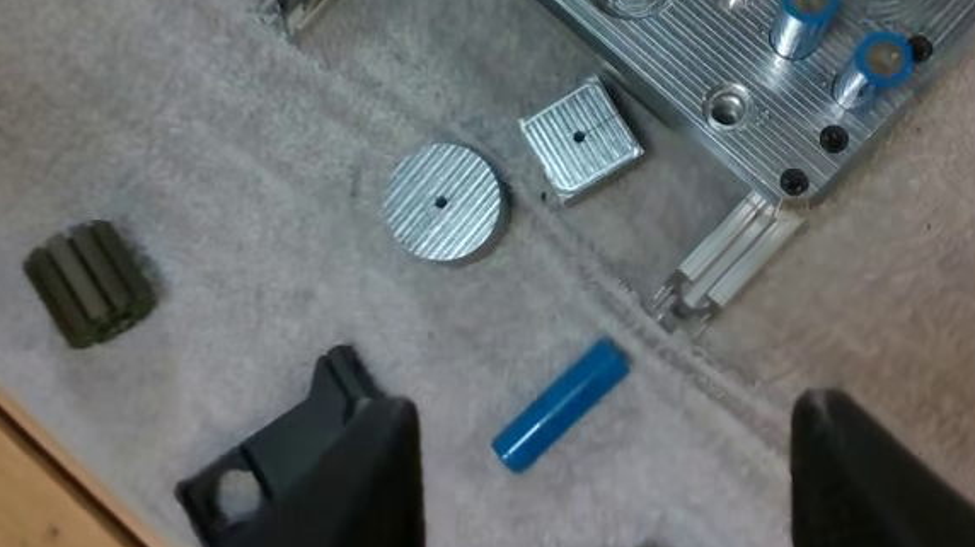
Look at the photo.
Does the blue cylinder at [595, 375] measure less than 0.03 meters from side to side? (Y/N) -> Y
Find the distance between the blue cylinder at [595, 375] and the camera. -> About 0.427 meters
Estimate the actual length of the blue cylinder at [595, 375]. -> About 0.066 meters
